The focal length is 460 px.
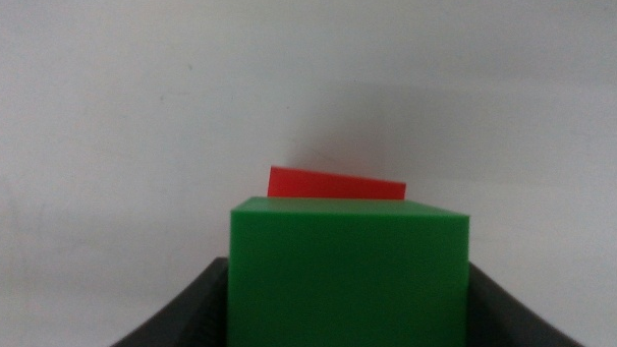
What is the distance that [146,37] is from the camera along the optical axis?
0.710ft

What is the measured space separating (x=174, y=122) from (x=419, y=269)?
14.6 centimetres

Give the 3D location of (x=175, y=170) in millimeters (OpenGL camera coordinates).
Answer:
(-61, 1, -214)

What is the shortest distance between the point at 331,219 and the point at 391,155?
116 mm

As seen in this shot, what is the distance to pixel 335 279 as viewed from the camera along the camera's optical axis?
10.6 cm

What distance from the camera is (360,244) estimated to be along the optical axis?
107 millimetres

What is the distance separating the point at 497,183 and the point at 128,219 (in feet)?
0.564

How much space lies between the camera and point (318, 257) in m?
0.106

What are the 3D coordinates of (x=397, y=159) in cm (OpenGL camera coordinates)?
(4.2, 0.7, -21.6)

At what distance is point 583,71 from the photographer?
0.219 m

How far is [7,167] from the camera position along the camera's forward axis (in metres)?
0.216

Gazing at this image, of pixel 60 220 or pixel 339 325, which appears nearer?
pixel 339 325

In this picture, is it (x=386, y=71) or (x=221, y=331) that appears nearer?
(x=221, y=331)

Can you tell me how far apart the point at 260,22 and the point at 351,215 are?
13.9 centimetres

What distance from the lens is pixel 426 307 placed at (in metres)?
0.107

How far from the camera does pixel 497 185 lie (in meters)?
0.216

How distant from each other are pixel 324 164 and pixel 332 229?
10.9 cm

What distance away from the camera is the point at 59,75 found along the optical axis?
21.6 centimetres

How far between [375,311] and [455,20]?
6.47 inches

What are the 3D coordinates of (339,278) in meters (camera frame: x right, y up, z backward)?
(0.007, -0.024, -0.106)
